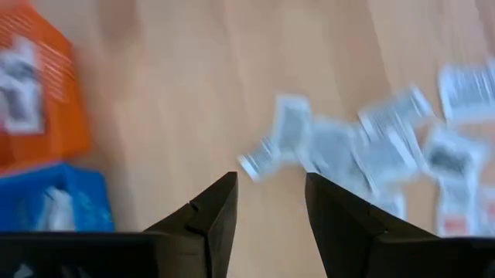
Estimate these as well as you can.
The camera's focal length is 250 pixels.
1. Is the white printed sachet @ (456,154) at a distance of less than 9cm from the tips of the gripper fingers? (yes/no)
no
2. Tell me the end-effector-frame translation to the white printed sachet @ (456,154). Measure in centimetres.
17.3cm right, then 3.1cm down, then 10.7cm forward
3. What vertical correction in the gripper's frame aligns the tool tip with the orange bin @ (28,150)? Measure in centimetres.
4.8cm down
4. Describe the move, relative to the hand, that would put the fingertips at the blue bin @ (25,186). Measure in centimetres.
23.1cm left, then 6.9cm down, then 11.6cm forward
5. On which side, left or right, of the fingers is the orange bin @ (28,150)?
left
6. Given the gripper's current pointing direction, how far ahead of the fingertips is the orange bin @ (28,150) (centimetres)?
15.8cm
